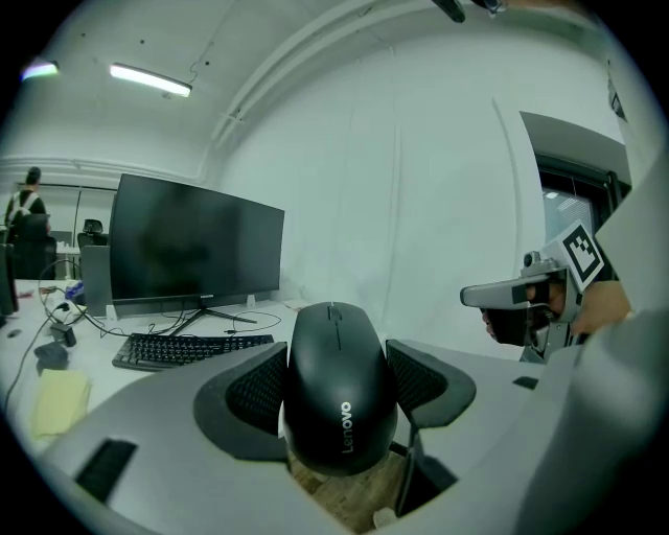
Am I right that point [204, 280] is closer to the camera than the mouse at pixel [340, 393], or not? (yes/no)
No
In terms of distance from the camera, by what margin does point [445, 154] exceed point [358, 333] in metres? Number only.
0.391
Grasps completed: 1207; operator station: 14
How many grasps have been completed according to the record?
1207 grasps
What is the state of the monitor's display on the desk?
Dark and blank
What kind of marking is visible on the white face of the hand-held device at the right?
A black-and-white square fiducial marker
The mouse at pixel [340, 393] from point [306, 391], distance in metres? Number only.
0.019
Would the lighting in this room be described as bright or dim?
Bright
